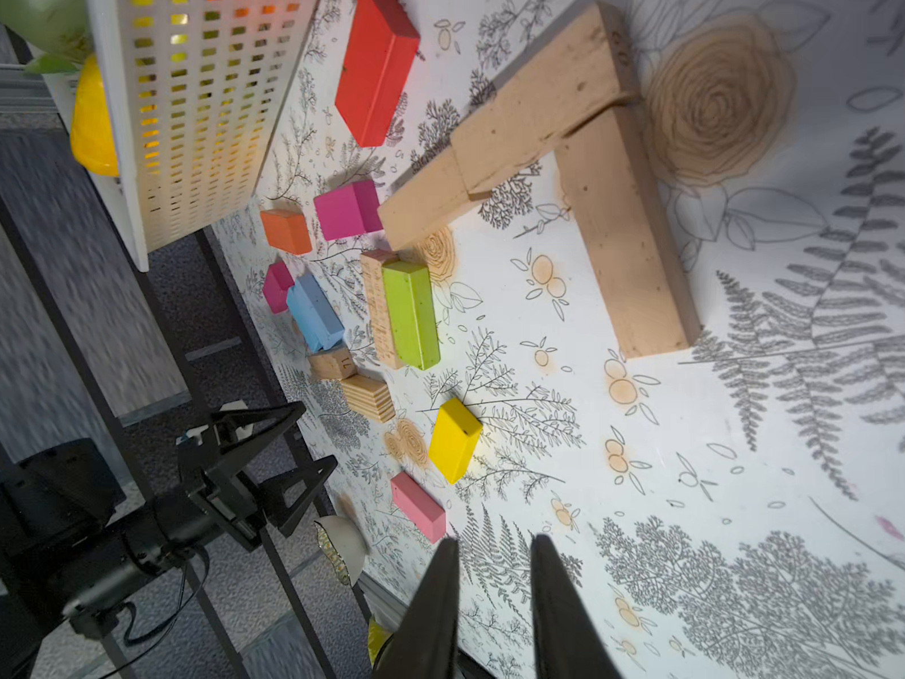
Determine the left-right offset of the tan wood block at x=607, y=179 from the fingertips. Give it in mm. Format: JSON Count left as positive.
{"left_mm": -37}
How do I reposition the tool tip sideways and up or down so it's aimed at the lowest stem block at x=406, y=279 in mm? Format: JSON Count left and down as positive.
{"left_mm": 50, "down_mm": -18}
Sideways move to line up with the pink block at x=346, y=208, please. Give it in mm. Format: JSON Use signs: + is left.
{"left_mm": 93}
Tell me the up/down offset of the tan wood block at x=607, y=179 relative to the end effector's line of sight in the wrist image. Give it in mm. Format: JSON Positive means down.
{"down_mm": -76}
